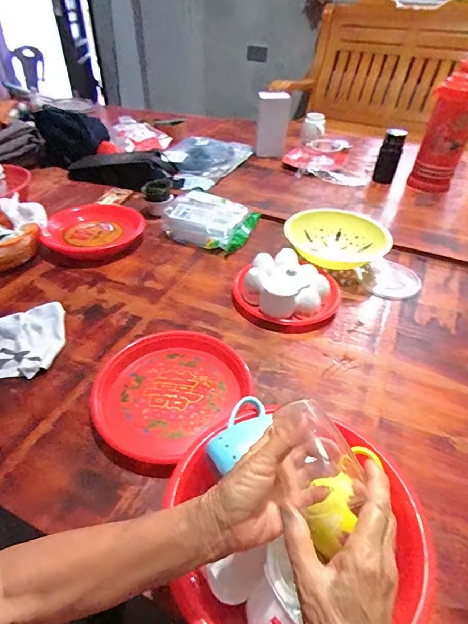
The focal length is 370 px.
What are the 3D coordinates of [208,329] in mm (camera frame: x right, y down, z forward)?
(-52, 36, 745)

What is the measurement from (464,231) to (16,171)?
125.2 centimetres

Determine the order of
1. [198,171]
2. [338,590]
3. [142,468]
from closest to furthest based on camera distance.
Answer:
1. [338,590]
2. [142,468]
3. [198,171]

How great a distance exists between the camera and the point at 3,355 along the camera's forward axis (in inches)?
25.65

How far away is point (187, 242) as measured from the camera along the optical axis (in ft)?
3.200

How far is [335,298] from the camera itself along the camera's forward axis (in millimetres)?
807

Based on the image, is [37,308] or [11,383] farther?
[37,308]

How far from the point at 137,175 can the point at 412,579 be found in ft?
4.249

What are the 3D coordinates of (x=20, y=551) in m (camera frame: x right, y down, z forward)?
(-0.182, 0.204, 0.306)

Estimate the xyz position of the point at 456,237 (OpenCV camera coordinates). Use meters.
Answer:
(0.593, -0.198, 1.022)

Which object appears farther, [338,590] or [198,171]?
[198,171]

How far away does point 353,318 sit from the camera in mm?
782

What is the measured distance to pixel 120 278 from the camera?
0.861m

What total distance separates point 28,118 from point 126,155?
452 millimetres

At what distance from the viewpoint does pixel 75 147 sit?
52.03 inches

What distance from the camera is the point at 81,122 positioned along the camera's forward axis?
125.5cm

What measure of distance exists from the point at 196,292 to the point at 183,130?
1099 millimetres

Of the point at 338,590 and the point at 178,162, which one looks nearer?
the point at 338,590

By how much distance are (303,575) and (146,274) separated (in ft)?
2.364

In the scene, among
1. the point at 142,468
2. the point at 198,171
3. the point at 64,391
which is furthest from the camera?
the point at 198,171

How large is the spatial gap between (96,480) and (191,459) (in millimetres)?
170

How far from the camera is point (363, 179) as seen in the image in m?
1.281

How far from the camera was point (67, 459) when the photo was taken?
53.8 centimetres
